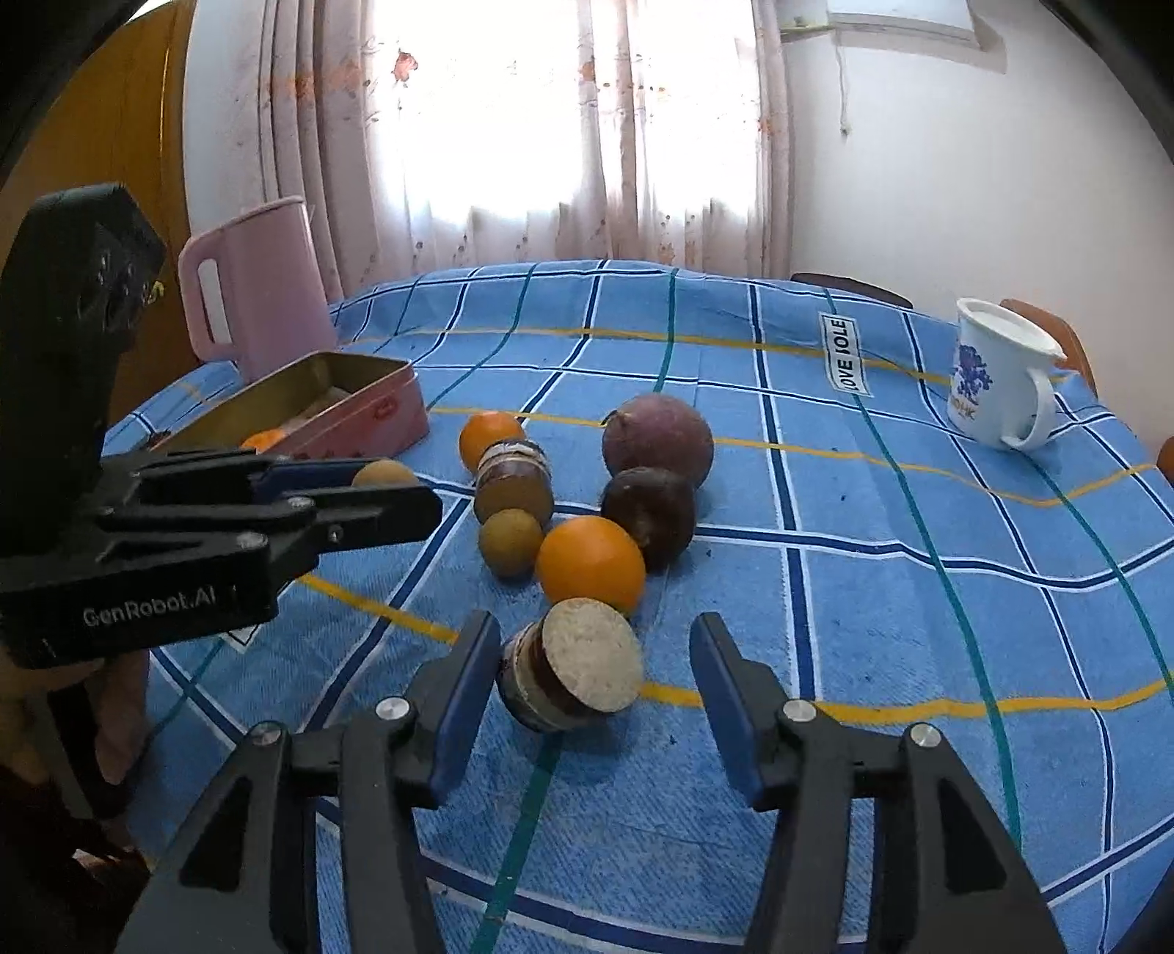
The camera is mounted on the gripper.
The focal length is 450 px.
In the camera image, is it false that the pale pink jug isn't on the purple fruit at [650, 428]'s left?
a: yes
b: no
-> a
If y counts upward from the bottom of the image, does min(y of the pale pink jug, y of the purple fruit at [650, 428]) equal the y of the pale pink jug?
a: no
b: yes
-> a
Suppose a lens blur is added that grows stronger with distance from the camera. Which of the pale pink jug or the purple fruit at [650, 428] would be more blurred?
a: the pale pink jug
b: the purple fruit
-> a
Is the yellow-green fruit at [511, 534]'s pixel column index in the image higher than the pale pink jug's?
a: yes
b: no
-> a
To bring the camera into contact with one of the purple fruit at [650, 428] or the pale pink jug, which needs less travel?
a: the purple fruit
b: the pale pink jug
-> a
